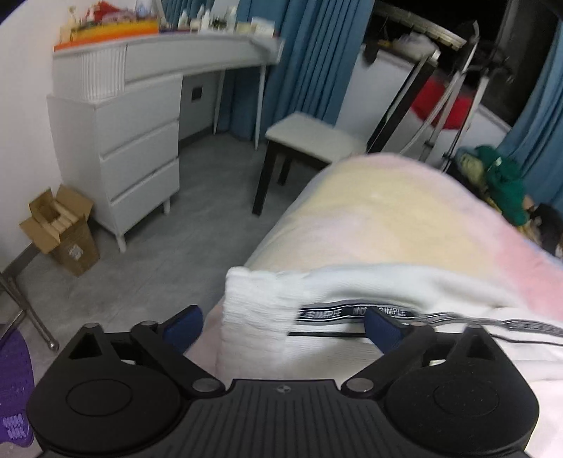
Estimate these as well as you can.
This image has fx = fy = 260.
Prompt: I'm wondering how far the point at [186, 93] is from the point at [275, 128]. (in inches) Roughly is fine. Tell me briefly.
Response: The 3D distance between the point at [275, 128] and the point at [186, 93] comes to 31 inches.

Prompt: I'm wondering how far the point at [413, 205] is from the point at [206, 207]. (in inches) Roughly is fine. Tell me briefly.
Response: The 3D distance between the point at [206, 207] and the point at [413, 205] comes to 43 inches.

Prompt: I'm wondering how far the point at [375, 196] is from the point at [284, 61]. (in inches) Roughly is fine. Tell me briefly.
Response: The 3D distance between the point at [284, 61] and the point at [375, 196] comes to 61 inches.

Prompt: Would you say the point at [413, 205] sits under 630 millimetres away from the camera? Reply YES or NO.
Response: YES

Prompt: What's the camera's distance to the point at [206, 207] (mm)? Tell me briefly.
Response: Along the camera's viewing axis, the point at [206, 207] is 1283 millimetres out.

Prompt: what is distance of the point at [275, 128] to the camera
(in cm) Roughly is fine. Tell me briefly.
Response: The distance between the lens and the point at [275, 128] is 104 centimetres.

